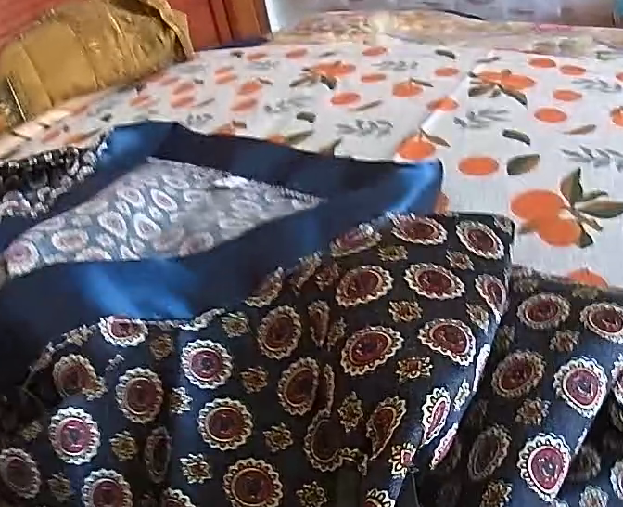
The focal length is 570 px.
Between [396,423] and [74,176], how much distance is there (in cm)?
28.9

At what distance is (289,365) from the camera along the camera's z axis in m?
0.154

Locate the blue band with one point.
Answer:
(192, 261)

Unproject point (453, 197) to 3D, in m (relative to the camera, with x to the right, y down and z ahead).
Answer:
(0.064, -0.027, 0.262)

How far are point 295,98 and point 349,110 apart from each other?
0.180ft

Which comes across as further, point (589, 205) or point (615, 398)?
point (589, 205)

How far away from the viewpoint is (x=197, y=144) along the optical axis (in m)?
0.352

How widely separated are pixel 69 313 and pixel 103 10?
45.4cm

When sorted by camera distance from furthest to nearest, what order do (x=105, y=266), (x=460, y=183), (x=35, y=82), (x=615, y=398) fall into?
1. (x=35, y=82)
2. (x=460, y=183)
3. (x=105, y=266)
4. (x=615, y=398)

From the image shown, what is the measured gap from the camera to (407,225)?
0.178 metres

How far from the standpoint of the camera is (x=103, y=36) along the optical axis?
516 mm

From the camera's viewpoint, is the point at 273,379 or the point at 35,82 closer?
the point at 273,379

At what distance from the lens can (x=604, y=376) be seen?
13.0 cm

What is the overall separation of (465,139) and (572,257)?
4.54 inches

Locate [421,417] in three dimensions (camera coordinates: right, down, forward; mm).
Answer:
(23, 35, 120)

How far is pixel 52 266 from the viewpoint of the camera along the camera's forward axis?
0.218 meters

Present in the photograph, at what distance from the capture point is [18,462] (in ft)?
0.482

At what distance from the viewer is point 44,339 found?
0.184 metres
